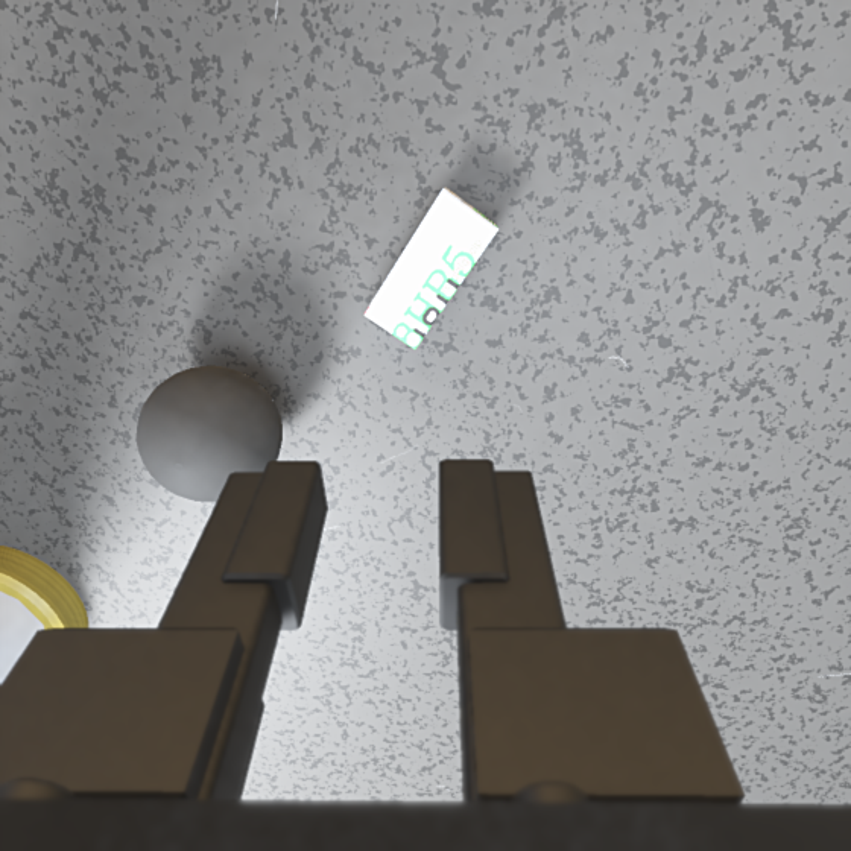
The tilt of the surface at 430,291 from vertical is 90 degrees.
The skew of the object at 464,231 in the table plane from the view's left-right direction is 56 degrees.
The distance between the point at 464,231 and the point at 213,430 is 117 millimeters.
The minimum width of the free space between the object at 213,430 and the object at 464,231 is 53 millimeters.
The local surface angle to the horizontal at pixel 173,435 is 24 degrees.
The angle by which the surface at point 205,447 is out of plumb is 65 degrees.
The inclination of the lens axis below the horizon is 65 degrees.
